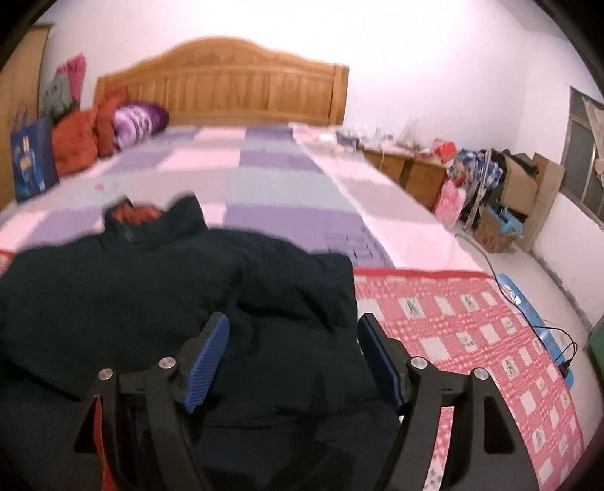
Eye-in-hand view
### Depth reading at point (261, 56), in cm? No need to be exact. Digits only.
114

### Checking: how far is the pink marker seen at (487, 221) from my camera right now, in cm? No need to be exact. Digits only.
No pink marker in this image

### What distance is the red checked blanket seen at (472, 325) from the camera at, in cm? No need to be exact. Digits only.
28

